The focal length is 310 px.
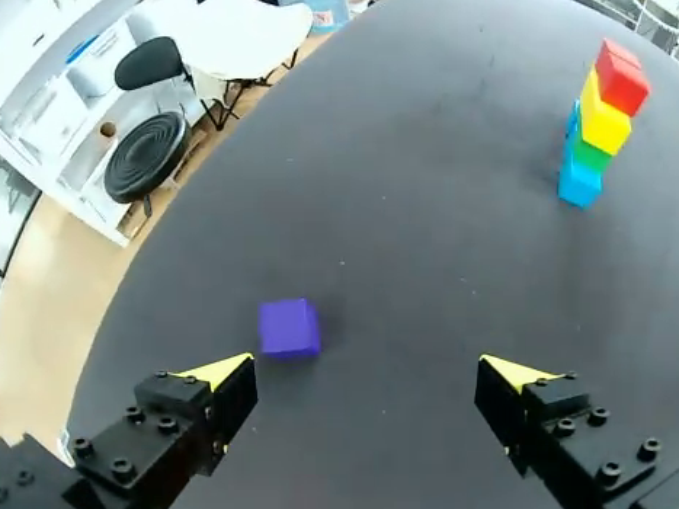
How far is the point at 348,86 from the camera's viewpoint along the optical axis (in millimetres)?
295

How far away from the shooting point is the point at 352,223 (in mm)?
232

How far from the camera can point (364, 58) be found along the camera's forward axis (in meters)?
0.31

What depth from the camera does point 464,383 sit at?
174 millimetres

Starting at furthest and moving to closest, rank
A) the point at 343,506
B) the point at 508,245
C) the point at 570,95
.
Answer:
the point at 570,95 > the point at 508,245 > the point at 343,506

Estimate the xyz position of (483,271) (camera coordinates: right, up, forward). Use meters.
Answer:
(0.101, -0.012, 0.200)

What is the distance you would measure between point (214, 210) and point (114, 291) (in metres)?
1.38

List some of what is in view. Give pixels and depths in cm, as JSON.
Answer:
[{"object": "purple cube", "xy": [288, 327], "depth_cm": 17.9}]

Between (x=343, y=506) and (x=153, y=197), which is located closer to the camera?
(x=343, y=506)

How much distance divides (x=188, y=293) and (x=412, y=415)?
0.641 feet

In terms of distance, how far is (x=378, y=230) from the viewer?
22.5 centimetres

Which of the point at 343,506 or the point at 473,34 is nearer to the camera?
the point at 343,506

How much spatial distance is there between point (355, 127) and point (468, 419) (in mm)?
259

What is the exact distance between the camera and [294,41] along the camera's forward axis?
40.70 inches

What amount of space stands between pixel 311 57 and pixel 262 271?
0.924ft

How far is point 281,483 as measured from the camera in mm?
166

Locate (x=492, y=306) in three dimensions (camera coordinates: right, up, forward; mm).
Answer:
(104, -36, 190)

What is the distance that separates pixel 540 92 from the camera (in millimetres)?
257
